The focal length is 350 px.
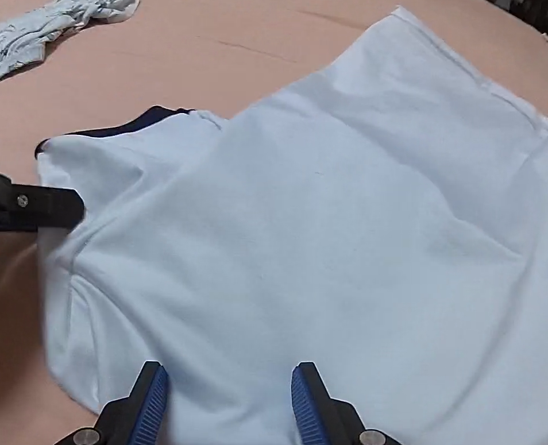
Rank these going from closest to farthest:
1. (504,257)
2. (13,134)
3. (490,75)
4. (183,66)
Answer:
1. (504,257)
2. (13,134)
3. (183,66)
4. (490,75)

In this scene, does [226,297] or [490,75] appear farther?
[490,75]

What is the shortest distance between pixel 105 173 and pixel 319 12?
360 millimetres

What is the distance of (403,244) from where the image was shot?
0.17m

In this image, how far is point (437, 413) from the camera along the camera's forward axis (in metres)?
0.12

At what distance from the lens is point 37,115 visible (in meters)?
0.23

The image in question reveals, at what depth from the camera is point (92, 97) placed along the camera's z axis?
9.70 inches

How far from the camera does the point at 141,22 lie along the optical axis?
0.35m

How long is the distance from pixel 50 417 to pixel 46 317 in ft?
0.15

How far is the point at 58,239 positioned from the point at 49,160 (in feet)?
0.19

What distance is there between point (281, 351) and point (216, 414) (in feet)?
0.12

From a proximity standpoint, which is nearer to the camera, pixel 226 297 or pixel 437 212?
pixel 226 297

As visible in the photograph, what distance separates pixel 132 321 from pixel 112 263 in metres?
0.03

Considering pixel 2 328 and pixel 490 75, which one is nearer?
pixel 2 328

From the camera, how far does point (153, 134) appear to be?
0.664 ft

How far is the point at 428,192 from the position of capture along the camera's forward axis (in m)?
0.19

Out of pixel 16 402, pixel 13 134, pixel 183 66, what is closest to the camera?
pixel 16 402

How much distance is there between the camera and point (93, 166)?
0.17 metres

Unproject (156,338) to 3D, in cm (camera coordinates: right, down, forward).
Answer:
(-4.7, 4.6, 13.0)

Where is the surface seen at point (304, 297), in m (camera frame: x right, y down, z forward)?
(0.013, 0.032, 0.151)

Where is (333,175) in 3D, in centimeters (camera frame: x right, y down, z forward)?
(3.2, -2.6, 19.0)

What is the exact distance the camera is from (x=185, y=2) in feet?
1.29

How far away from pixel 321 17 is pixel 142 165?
0.33 metres
